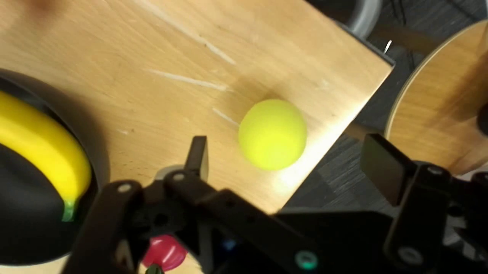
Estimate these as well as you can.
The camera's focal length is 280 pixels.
<question>What's the minimum gripper opening that fits around the yellow ball @ (273, 126)?
a) 3 centimetres
b) 6 centimetres</question>
<answer>b</answer>
<question>Say which is more distant from the camera: the round wooden stool @ (432, 131) or the yellow ball @ (273, 126).
a) the round wooden stool
b) the yellow ball</question>
<answer>a</answer>
<question>Find the distance between the banana @ (34, 136) and the camera.
a) 14 centimetres
b) 36 centimetres
c) 22 centimetres</question>
<answer>c</answer>
